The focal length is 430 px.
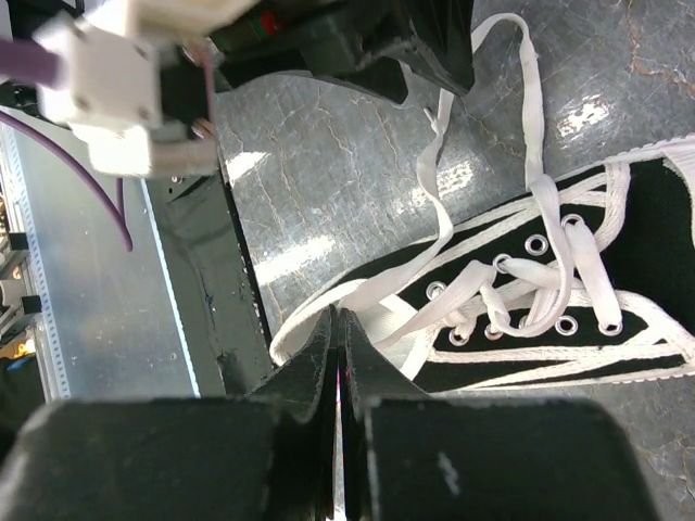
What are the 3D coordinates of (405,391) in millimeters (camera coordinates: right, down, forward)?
(11, 24, 79)

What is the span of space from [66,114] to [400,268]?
0.420 feet

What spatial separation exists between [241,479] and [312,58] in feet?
0.43

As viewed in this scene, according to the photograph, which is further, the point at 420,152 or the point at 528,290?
the point at 420,152

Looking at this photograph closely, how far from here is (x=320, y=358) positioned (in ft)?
0.32

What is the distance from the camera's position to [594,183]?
0.17 m

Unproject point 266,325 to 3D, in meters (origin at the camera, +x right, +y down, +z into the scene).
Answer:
(-0.067, 0.054, 0.363)

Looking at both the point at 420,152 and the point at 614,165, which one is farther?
the point at 420,152

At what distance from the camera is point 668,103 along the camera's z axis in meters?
0.19

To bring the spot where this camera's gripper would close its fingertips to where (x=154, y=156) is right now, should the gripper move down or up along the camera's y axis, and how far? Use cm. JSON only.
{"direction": "up", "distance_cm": 4.8}

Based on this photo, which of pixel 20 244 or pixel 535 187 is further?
pixel 20 244

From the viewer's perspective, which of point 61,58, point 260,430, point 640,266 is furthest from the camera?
point 640,266

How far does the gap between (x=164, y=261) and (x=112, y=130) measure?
357 millimetres

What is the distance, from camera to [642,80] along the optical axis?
0.19 metres

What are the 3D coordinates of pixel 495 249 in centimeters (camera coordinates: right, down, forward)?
(6.3, -0.5, 17.7)

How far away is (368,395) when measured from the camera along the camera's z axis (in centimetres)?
7.8

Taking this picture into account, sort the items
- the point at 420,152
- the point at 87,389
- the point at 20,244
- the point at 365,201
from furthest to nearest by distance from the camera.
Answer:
the point at 20,244
the point at 87,389
the point at 365,201
the point at 420,152

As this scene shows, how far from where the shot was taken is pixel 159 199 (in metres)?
0.44

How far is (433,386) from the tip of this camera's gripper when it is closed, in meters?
0.07

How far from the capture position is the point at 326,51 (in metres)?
0.13

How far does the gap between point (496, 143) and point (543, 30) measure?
2.30 inches

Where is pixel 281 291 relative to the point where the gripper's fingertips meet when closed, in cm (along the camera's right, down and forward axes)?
(-5.0, 0.4, 19.6)

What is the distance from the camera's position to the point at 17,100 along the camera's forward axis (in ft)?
1.00

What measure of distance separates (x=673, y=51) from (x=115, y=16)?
217 millimetres

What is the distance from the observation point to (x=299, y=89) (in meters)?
0.32

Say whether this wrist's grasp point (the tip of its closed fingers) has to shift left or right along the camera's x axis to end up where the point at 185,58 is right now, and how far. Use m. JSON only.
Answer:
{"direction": "left", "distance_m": 0.040}

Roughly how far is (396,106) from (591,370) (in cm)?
18.4
